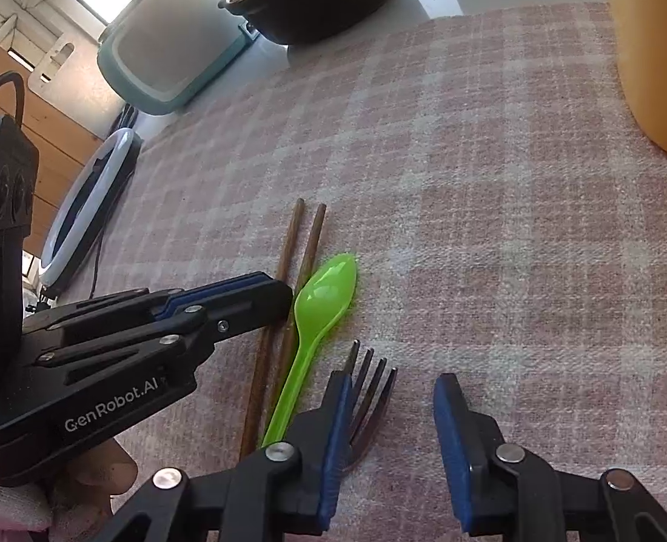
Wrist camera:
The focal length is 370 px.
Input: The point at (x=365, y=46) is how far from the point at (x=65, y=267)?
A) 408 mm B) 710 mm
Output: A) 408 mm
Input: the point at (x=65, y=267) vs the point at (x=365, y=46), which is further away
A) the point at (x=365, y=46) B) the point at (x=65, y=267)
Output: B) the point at (x=65, y=267)
Input: How far away does the point at (x=425, y=224) sit from the point where this was shot?
A) 292 mm B) 559 mm C) 80 mm D) 153 mm
Output: D) 153 mm
Input: Quick one: depth of the point at (x=382, y=317)?
A) 205 mm B) 146 mm C) 288 mm D) 104 mm
Output: B) 146 mm
